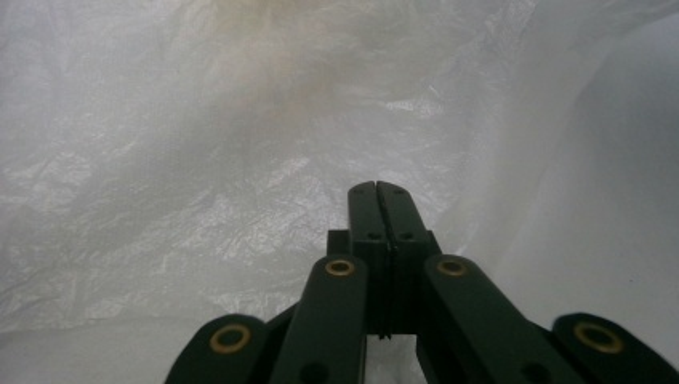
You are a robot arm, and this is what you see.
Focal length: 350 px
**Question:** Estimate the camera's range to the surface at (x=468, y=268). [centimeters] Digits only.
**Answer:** 7.3

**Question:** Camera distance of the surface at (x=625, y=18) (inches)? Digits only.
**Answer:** 7.9

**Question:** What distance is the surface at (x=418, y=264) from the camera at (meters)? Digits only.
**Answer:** 0.080

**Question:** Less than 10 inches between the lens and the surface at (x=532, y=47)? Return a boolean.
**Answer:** true

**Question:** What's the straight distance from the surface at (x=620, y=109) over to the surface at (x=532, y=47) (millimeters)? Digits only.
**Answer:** 51

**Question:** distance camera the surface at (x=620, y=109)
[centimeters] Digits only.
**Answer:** 15.8

